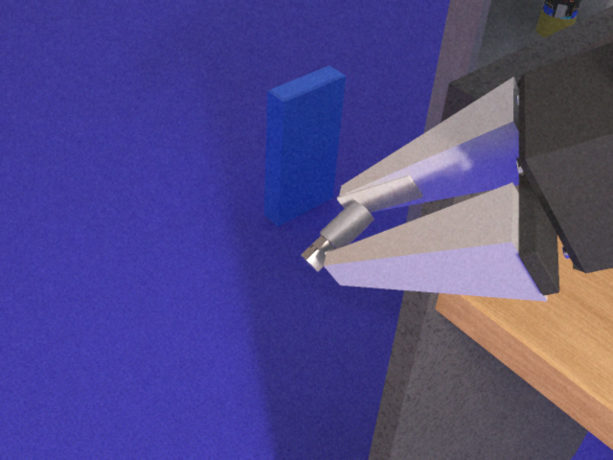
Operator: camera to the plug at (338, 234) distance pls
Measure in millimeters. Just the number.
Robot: 305
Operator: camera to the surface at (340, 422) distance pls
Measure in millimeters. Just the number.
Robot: 1348
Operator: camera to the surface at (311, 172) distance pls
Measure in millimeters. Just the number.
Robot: 1690
